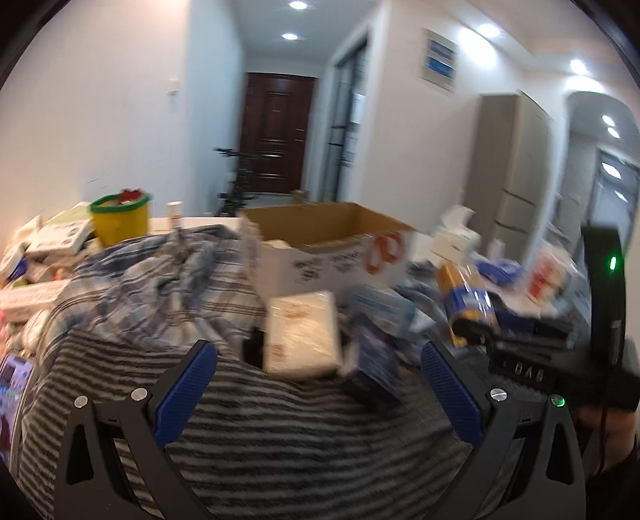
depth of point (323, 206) Roughly 0.376 meters.
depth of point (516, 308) Roughly 0.373 meters.
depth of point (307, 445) Roughly 0.118 meters.
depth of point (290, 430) Roughly 0.122 meters.
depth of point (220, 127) Roughly 2.219 meters.
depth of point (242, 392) Roughly 0.141 meters.
